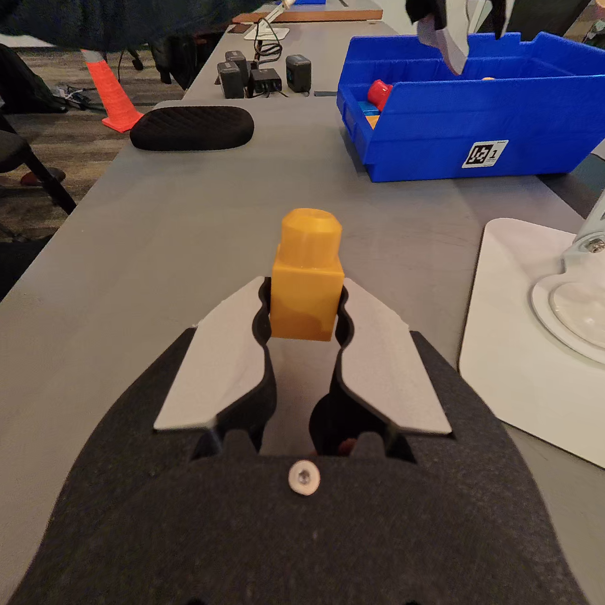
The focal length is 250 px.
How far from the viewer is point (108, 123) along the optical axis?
2.153 meters

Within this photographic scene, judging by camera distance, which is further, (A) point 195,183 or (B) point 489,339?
(A) point 195,183

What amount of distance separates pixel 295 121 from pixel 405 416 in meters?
0.515

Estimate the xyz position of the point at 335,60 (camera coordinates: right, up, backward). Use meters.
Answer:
(0.107, 0.789, -0.830)

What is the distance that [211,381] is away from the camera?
0.238 ft

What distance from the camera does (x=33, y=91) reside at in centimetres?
230.8

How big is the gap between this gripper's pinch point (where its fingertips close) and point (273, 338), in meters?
0.070

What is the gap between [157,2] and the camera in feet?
0.853

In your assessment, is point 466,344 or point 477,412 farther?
point 466,344

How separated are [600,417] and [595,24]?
611.7 cm

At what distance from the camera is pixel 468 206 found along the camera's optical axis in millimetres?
295

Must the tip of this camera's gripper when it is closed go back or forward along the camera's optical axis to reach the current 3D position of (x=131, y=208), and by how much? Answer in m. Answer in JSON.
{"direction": "forward", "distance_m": 0.153}

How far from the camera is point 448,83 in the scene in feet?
0.774

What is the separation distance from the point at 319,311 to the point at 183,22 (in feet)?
1.244

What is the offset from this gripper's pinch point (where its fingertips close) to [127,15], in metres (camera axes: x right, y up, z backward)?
(-0.179, 0.281, -0.116)

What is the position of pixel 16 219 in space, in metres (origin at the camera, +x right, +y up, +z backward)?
(-1.648, 0.480, -1.461)

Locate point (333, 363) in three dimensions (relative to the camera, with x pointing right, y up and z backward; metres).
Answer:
(0.022, -0.044, -0.185)

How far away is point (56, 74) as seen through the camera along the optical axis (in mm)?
3030

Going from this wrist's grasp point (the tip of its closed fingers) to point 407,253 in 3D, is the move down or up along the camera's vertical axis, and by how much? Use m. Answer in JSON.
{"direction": "up", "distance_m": 0.038}

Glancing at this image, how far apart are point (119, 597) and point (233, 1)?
446 millimetres

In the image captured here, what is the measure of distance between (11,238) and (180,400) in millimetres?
1976

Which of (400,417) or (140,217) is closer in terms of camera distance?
(400,417)

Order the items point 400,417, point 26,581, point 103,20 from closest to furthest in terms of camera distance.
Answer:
point 26,581
point 400,417
point 103,20

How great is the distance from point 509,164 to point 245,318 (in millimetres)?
397

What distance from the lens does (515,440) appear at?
15.5 centimetres

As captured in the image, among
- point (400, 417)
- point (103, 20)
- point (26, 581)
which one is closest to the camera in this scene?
point (26, 581)

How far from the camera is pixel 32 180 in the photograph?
1.643m
